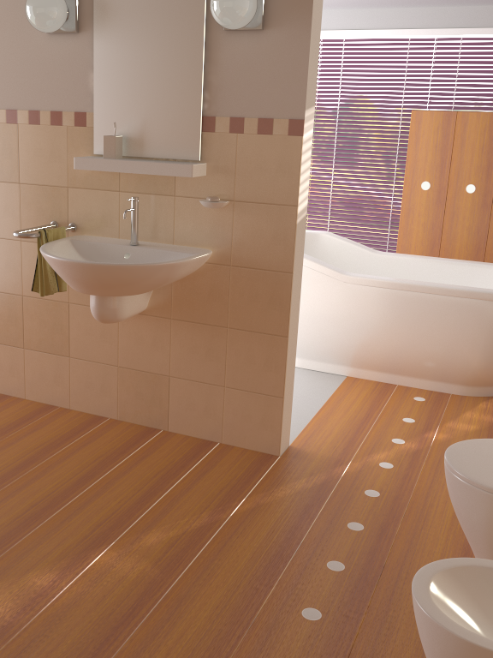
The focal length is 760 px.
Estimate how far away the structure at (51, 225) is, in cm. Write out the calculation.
Opposite edges: (12, 234), (75, 224)
True size ≈ 27.9 cm
Apparent size = sqrt((75 - 12)^2 + (234 - 224)^2) = 64 px
Depth = focal length * true size / apparent size = 760 * 27.9 / 64 = 331.3 cm
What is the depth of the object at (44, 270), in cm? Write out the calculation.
Opposite edges: (48, 227), (49, 295)
True size ≈ 29.5 cm
Apparent size = sqrt((49 - 48)^2 + (295 - 227)^2) = 68 px
Depth = focal length * true size / apparent size = 760 * 29.5 / 68 = 329.7 cm
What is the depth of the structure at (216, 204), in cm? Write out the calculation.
Opposite edges: (199, 201), (228, 203)
True size ≈ 11.8 cm
Apparent size = sqrt((228 - 199)^2 + (203 - 201)^2) = 29 px
Depth = focal length * true size / apparent size = 760 * 11.8 / 29 = 309.2 cm
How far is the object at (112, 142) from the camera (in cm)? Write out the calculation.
Opposite edges: (115, 122), (114, 158)
True size ≈ 15.2 cm
Apparent size = sqrt((115 - 114)^2 + (158 - 122)^2) = 36 px
Depth = focal length * true size / apparent size = 760 * 15.2 / 36 = 320.9 cm
